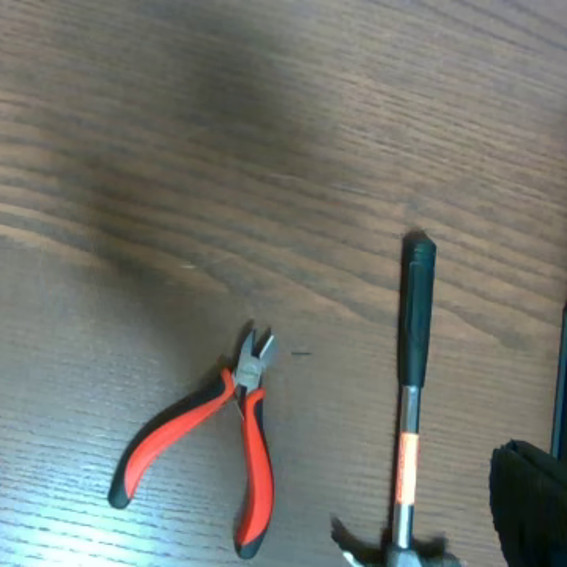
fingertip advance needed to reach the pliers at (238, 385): 0.140 meters
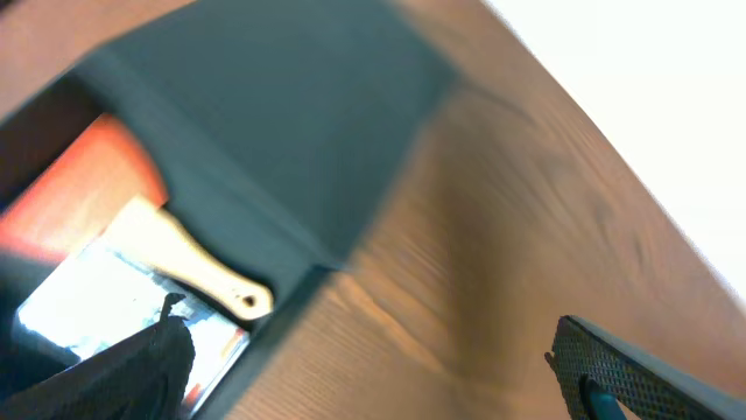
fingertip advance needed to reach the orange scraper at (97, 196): 0.180 meters
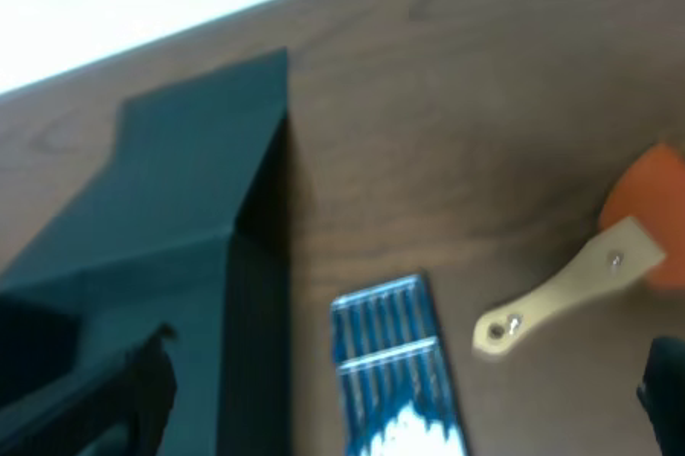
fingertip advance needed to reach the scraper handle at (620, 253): 0.206 meters
